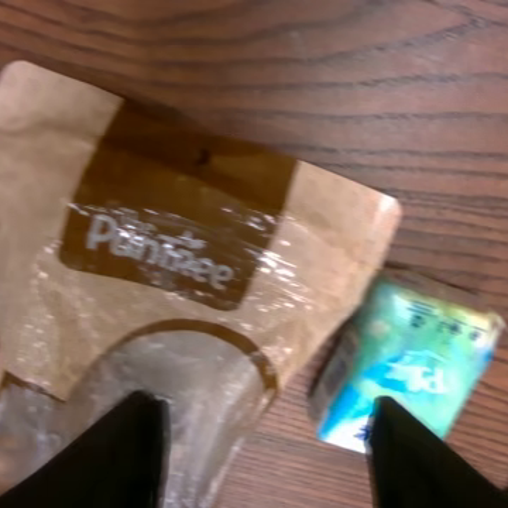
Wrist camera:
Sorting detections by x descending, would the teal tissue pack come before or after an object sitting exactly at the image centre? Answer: Before
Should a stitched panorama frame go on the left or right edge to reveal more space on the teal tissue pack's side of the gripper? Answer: Right
